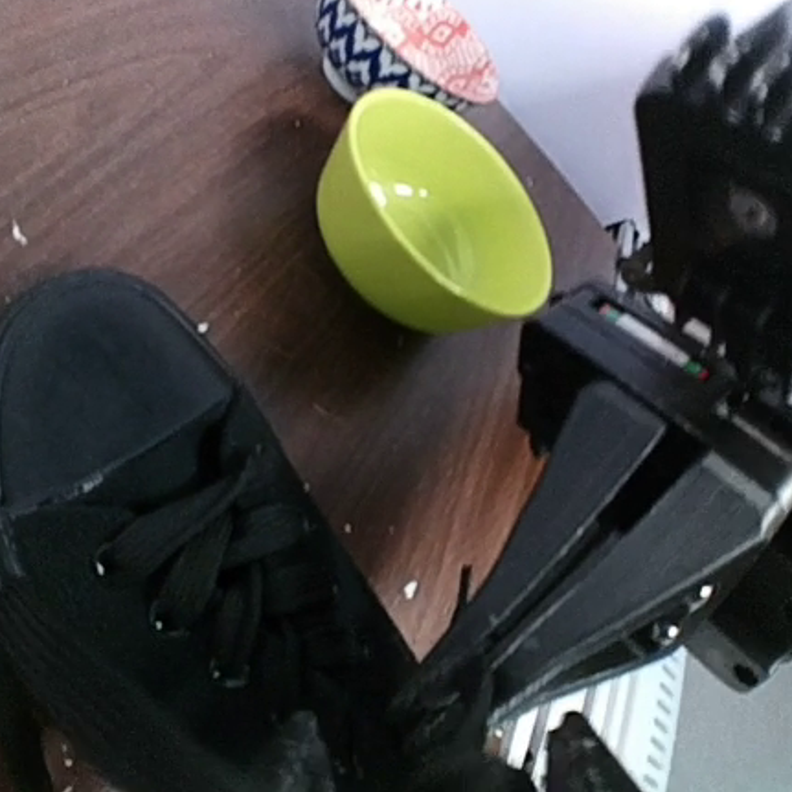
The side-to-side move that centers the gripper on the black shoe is 0.05 m left.
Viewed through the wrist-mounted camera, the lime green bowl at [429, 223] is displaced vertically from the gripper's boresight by 0.05 m up.
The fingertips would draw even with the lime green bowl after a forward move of 0.24 m.
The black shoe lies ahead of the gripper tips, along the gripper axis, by 0.03 m.
